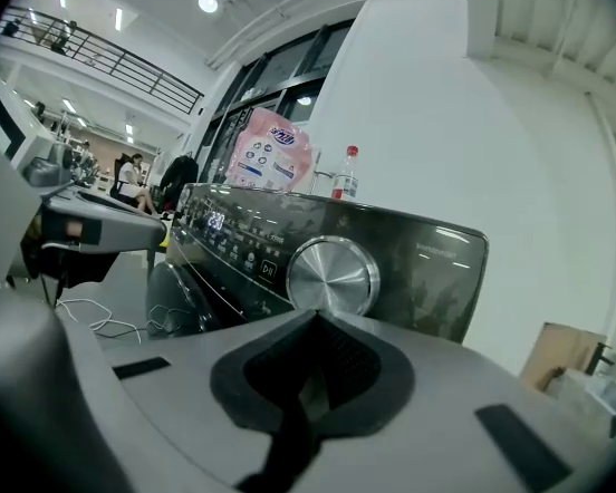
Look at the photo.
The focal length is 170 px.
- range to the surface at <314, 123>: 107.0 cm
- range to the surface at <222, 116>: 259.6 cm
- range to the surface at <329, 92>: 101.5 cm
- range to the surface at <375, 190>: 83.3 cm
- range to the surface at <422, 132>: 68.0 cm
- range to the surface at <265, 171>: 38.9 cm
